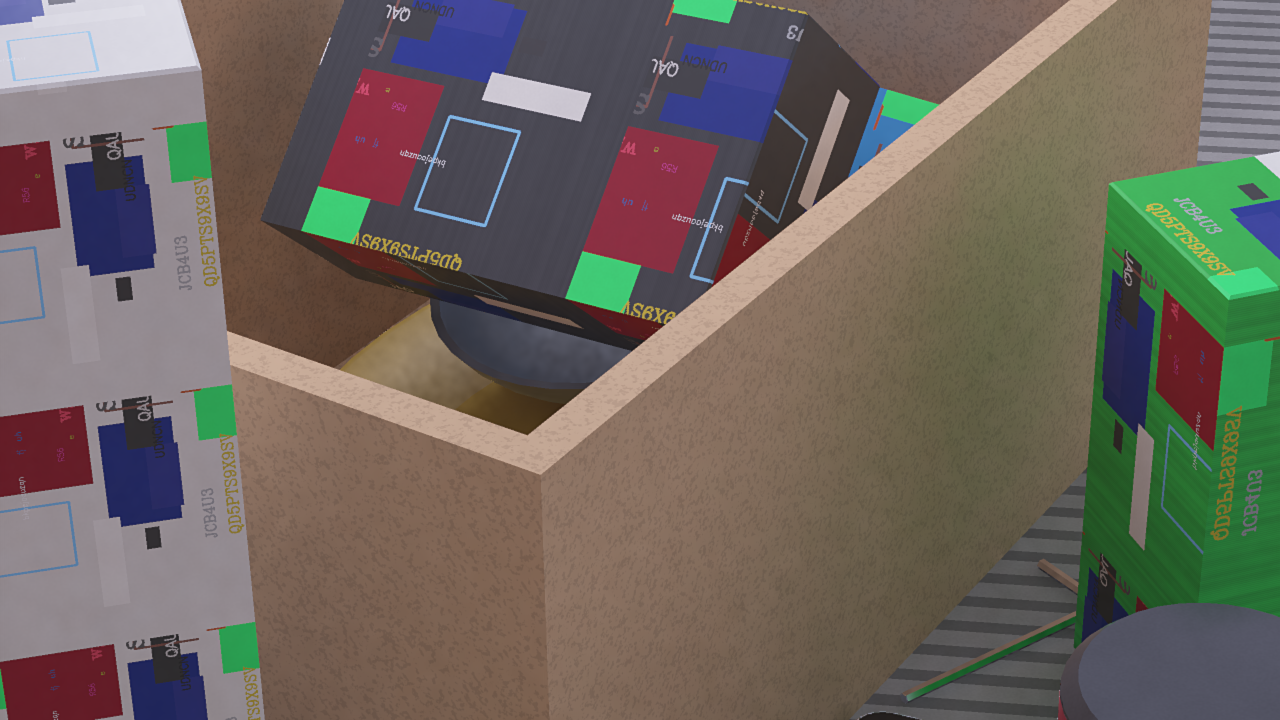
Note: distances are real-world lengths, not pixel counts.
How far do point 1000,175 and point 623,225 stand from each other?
11.0 centimetres

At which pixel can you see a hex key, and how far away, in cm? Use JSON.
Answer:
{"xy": [1002, 649], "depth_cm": 90.9}

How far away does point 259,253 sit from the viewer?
39.28 inches

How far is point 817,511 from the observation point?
0.826 m

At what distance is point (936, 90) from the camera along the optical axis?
1.038m

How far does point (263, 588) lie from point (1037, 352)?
0.921 feet

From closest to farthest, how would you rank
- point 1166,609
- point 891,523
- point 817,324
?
point 1166,609 < point 817,324 < point 891,523

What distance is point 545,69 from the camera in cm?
88.7

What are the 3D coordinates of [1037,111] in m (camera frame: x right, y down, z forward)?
(0.116, -0.072, 0.879)

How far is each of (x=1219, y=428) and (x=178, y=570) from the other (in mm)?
289

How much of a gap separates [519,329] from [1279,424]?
268 millimetres

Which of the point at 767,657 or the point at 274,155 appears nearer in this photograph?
the point at 767,657

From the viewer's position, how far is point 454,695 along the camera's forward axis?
74.3 cm

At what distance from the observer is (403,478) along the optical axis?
717 millimetres

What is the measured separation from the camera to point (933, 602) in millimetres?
917

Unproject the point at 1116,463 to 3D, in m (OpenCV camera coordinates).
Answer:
(0.136, 0.029, 0.860)

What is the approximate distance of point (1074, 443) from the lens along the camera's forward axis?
982 mm
